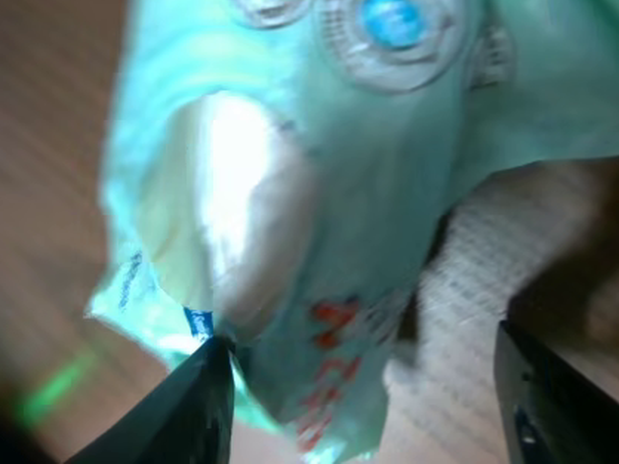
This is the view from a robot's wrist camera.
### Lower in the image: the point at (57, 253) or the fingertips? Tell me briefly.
The fingertips are lower in the image.

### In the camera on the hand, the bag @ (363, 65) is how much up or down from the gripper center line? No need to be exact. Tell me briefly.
Nudge it 6 centimetres up.

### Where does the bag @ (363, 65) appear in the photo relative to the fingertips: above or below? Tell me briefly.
The bag @ (363, 65) appears above the fingertips in the photo.

